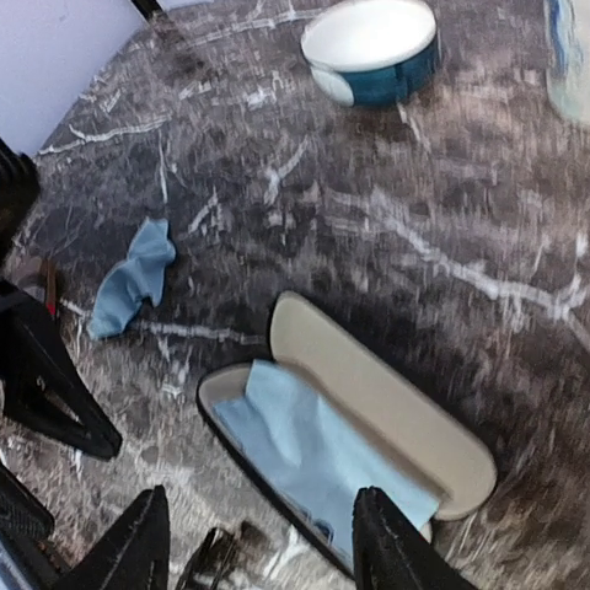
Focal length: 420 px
Measured left/right from the fingertips, the light blue cloth seen at (298, 441) sits 1.9 cm to the right.
To be level with the light blue cloth seen at (298, 441), the gripper must still advance 9.9 cm.
